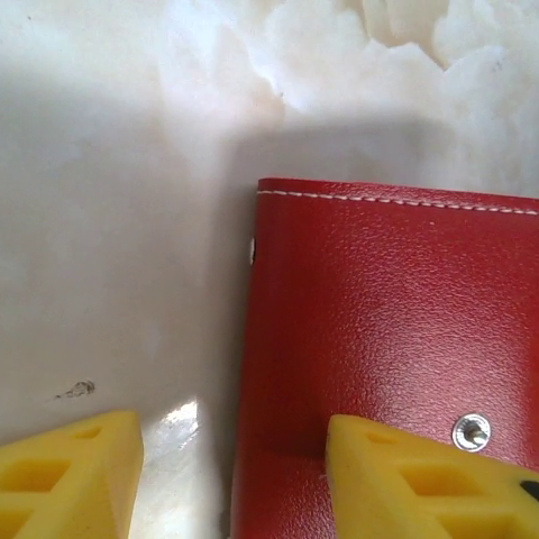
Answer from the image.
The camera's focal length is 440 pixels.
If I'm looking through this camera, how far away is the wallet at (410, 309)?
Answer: 9.5 cm
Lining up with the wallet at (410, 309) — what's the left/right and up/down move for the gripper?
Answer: 3.8 cm right and 2.3 cm up
